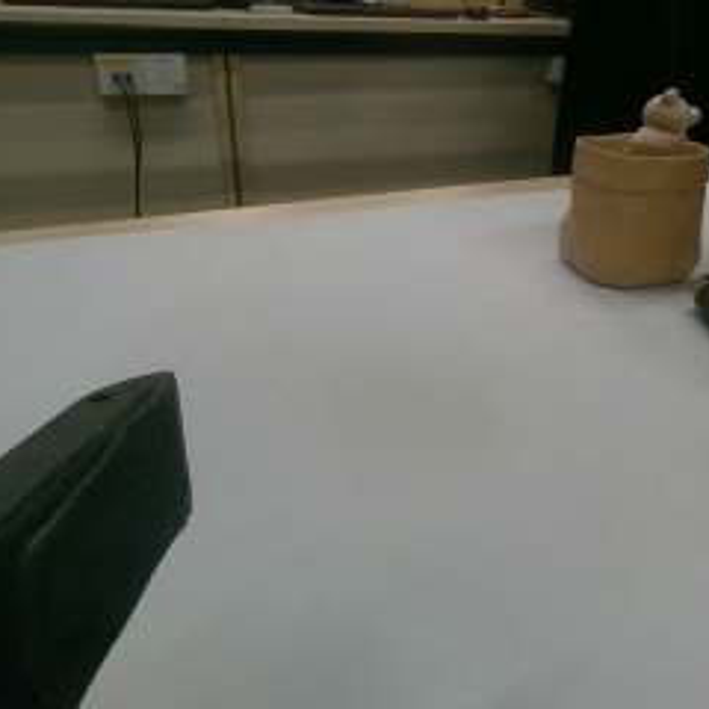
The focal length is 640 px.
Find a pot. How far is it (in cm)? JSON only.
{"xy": [636, 214], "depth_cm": 35.5}
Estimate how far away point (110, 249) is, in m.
0.393
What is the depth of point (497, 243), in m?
0.431
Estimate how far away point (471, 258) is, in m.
0.408
